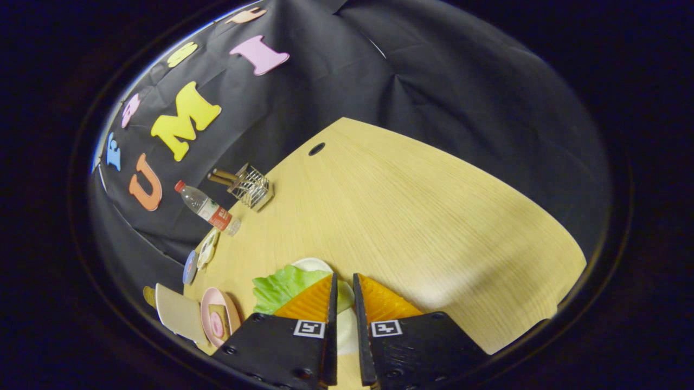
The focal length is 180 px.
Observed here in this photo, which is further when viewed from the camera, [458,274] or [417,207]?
[417,207]

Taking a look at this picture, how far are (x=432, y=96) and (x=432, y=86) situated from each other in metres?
0.06

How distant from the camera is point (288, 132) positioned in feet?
2.19

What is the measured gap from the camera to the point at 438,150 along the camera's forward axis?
0.23m

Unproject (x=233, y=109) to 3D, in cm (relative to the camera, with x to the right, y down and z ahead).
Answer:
(-49.4, -42.4, 50.5)

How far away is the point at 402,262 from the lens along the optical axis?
147 mm

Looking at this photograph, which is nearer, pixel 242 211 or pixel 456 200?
pixel 456 200

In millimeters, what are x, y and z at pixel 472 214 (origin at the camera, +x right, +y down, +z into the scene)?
(117, 18, 140)

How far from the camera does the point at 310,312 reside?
0.264 ft

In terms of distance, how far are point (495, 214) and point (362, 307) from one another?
0.484ft

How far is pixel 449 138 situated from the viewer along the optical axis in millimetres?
675

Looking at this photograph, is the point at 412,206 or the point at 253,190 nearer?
the point at 412,206

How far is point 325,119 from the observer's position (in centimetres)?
68.6

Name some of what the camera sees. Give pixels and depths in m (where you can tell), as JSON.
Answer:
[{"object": "white dish", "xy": [207, 249]}, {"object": "pale flat slab", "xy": [178, 314]}, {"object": "white tray", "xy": [312, 264], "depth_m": 0.188}, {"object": "utensil basket", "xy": [250, 187], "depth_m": 0.392}, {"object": "wooden table", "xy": [412, 216], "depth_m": 0.177}, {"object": "blue disc", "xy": [190, 267]}]

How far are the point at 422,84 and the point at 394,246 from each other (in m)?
0.75

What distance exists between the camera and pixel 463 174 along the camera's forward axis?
175 mm

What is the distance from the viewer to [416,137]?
0.86m

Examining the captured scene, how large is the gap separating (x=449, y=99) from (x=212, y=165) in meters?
1.06
